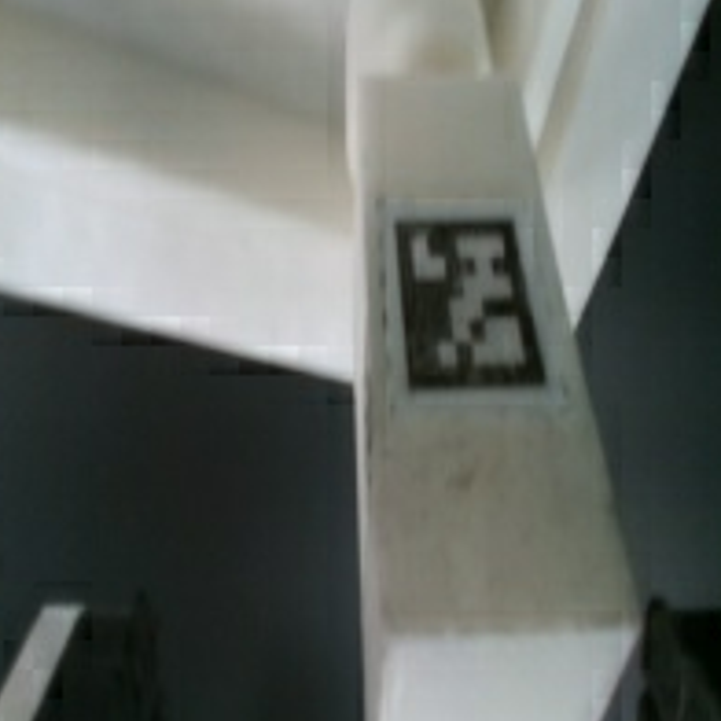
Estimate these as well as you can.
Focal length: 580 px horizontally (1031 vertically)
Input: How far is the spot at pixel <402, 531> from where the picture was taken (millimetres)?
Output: 72 millimetres
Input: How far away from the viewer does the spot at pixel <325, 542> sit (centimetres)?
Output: 23.2 centimetres
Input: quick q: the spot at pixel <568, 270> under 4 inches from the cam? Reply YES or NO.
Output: NO
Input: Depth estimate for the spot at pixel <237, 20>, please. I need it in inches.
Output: 5.6 inches
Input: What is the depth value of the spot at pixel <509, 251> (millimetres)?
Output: 93 millimetres
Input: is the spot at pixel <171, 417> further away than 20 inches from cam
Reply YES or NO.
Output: NO
